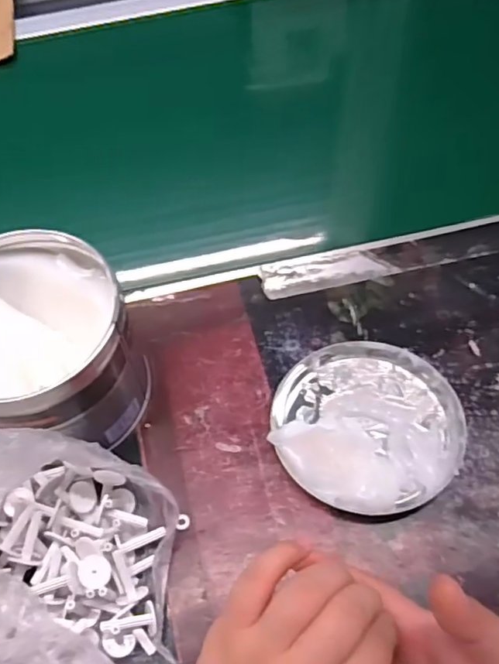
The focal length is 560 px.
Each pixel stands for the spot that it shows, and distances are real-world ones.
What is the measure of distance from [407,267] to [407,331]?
65 millimetres

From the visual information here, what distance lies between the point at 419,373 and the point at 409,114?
2.062ft

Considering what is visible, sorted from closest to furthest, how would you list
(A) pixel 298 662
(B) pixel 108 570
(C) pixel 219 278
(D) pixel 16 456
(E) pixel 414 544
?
(A) pixel 298 662 → (D) pixel 16 456 → (B) pixel 108 570 → (E) pixel 414 544 → (C) pixel 219 278

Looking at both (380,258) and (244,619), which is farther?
(380,258)

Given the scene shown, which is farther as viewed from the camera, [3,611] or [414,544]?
[414,544]

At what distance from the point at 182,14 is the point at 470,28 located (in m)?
0.377

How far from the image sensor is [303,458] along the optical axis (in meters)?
0.367

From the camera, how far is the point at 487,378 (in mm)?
423

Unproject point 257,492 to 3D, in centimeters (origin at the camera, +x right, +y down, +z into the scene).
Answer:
(0.5, 11.2, 37.3)

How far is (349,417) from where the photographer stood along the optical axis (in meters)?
0.396

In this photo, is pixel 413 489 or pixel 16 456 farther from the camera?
pixel 413 489

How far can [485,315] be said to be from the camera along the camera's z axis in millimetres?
457

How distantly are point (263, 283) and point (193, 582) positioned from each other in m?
0.246

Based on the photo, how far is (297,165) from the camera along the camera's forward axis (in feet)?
3.181

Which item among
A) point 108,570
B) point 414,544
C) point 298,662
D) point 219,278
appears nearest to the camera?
point 298,662

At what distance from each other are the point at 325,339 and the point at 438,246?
0.135m

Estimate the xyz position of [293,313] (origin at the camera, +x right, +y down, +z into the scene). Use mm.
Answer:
(34, -11, 459)

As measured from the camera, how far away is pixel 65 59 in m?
0.723

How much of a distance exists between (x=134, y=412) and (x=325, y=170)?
707 mm

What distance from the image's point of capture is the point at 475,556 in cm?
34.8

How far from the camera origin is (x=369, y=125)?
3.138 feet

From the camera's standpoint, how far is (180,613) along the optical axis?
1.069ft

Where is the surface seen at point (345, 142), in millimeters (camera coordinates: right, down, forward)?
(150, -292, 978)
